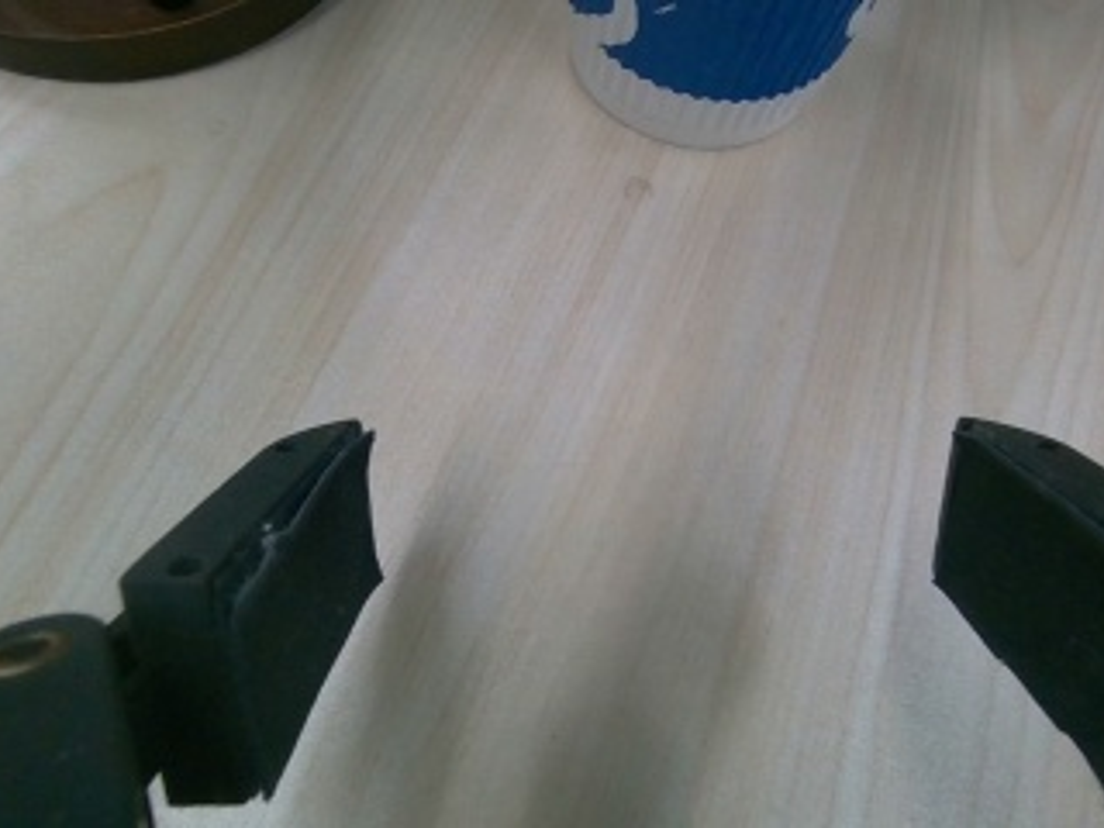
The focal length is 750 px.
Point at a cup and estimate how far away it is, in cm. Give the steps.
Location: (702, 70)
Endpoints: (577, 74), (822, 74)
Size in pixels = 822 - 577 = 245 px
True size ≈ 4.9 cm
Distance from the camera = focal length × true size / size in pixels = 750 × 4.9 / 245 = 15.0 cm
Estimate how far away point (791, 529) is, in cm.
13.1
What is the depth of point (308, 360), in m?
0.133
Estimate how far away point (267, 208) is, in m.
0.143
